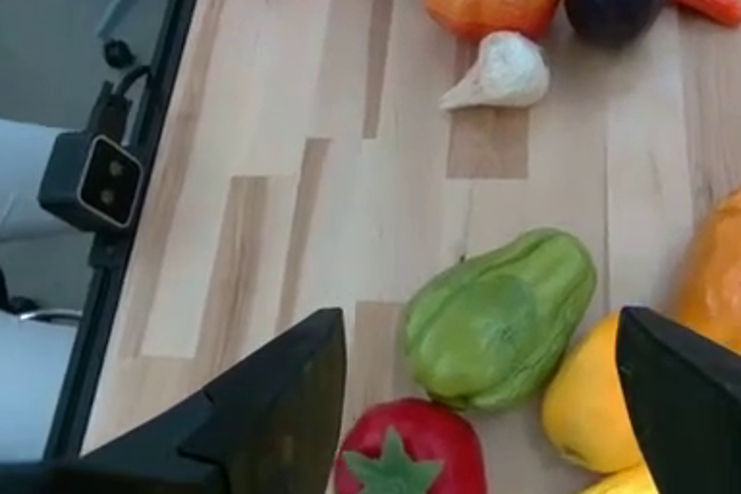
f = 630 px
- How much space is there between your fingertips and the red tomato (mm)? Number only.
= 153
